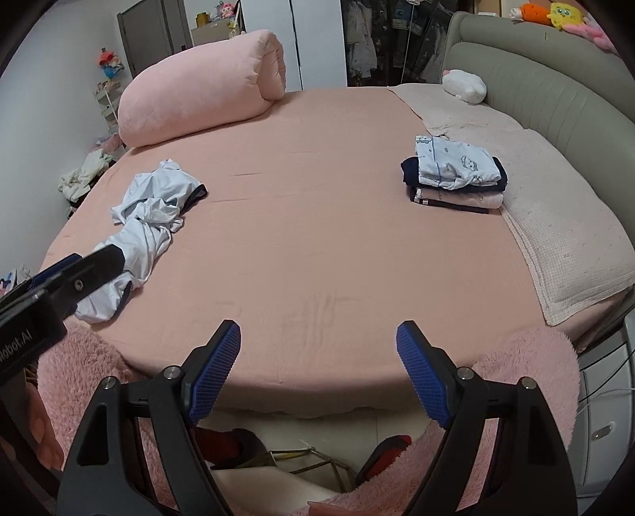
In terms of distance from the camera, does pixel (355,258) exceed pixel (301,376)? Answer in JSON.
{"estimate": true}
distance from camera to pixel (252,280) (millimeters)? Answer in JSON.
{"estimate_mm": 365}
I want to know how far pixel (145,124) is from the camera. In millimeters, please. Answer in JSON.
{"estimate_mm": 749}
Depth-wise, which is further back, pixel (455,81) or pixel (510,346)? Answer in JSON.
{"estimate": "pixel (455,81)"}
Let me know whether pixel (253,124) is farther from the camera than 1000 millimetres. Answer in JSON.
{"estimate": false}
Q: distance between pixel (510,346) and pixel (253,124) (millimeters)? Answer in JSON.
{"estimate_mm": 989}
